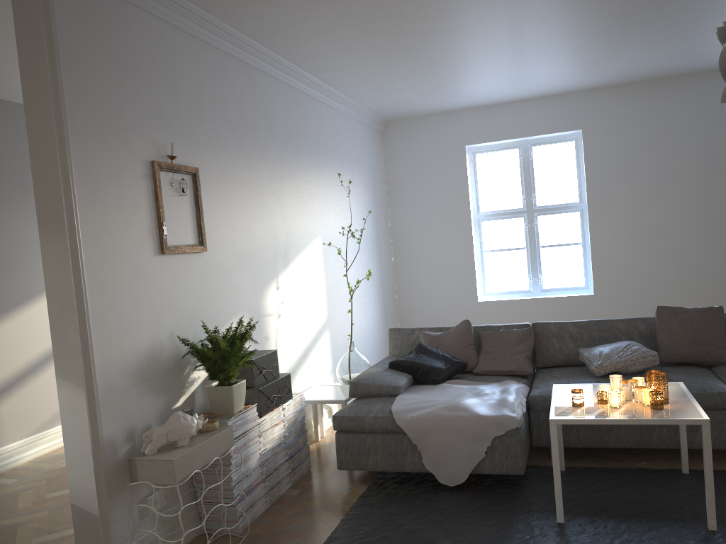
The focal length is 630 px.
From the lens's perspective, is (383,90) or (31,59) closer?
(31,59)

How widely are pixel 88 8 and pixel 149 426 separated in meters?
1.92

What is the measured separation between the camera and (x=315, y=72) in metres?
4.91

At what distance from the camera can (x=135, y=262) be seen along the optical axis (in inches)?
117

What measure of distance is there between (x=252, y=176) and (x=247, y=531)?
2181 millimetres

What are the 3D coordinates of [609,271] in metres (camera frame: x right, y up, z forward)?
(2.54, 0.11, 6.49)

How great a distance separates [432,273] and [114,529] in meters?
4.88

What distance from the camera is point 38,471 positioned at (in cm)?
452

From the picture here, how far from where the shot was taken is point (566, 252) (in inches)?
269

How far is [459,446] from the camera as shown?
344cm

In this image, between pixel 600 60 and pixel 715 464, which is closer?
pixel 715 464

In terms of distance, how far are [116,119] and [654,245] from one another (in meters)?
5.34

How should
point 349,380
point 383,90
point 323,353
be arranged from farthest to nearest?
point 383,90
point 323,353
point 349,380

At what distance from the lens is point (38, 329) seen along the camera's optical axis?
16.5ft

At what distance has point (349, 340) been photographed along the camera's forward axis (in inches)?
189

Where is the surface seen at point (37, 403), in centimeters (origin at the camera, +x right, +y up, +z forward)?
(-257, -96, 497)

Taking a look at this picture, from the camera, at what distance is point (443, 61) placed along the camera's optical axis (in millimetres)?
4917

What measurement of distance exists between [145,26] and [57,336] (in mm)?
1615

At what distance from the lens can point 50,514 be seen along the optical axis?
3.68 metres

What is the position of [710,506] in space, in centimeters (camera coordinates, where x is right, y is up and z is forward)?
(153, -99, 277)

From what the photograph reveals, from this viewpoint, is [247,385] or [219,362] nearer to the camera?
[219,362]

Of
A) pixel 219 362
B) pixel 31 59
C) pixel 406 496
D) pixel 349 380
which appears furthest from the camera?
pixel 349 380

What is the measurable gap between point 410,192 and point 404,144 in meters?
0.54
